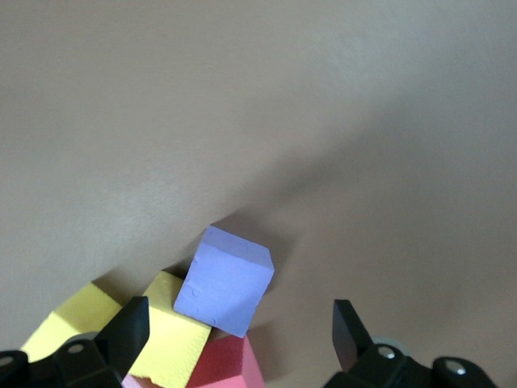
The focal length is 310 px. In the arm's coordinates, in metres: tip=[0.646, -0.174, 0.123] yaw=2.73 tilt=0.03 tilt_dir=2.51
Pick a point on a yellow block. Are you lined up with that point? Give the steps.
Yellow block: at (170, 356)
Where the gripper would land: (244, 271)
Error right in the image ≈ -0.058 m
Error up in the image ≈ -0.064 m
Image right, in the arm's axes = (cos(yaw), sin(yaw)) = (cos(2.73), sin(2.73)) = (-0.916, 0.400)
Image up, in the arm's axes = (-sin(yaw), cos(yaw)) = (-0.400, -0.916)
Move = error right × image right + error up × image up = -0.058 × (-0.916, 0.400) + (-0.064) × (-0.400, -0.916) = (0.079, 0.035) m
Goal = tip + move = (0.646, -0.174) + (0.079, 0.035) = (0.725, -0.139) m
Length of the move = √(0.079² + 0.035²) = 0.086 m
Lined up (within 0.02 m)? 0.086 ≥ 0.02, so no
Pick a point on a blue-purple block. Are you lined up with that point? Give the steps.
Blue-purple block: at (230, 272)
Where the gripper would land: (244, 271)
Error right in the image ≈ -0.009 m
Error up in the image ≈ -0.001 m
Image right, in the arm's axes = (cos(yaw), sin(yaw)) = (cos(2.73), sin(2.73)) = (-0.916, 0.400)
Image up, in the arm's axes = (-sin(yaw), cos(yaw)) = (-0.400, -0.916)
Move = error right × image right + error up × image up = -0.009 × (-0.916, 0.400) + (-0.001) × (-0.400, -0.916) = (0.009, -0.003) m
Goal = tip + move = (0.646, -0.174) + (0.009, -0.003) = (0.655, -0.177) m
Length of the move = √(0.009² + (-0.003)²) = 0.009 m
Lined up (within 0.02 m)? 0.009 < 0.02, so yes
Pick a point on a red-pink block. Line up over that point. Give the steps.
Red-pink block: at (227, 364)
Where the gripper would land: (244, 271)
Error right in the image ≈ -0.018 m
Error up in the image ≈ -0.087 m
Image right, in the arm's axes = (cos(yaw), sin(yaw)) = (cos(2.73), sin(2.73)) = (-0.916, 0.400)
Image up, in the arm's axes = (-sin(yaw), cos(yaw)) = (-0.400, -0.916)
Move = error right × image right + error up × image up = -0.018 × (-0.916, 0.400) + (-0.087) × (-0.400, -0.916) = (0.051, 0.072) m
Goal = tip + move = (0.646, -0.174) + (0.051, 0.072) = (0.697, -0.102) m
Length of the move = √(0.051² + 0.072²) = 0.088 m
Already lined up (within 0.02 m)? 0.088 ≥ 0.02, so no
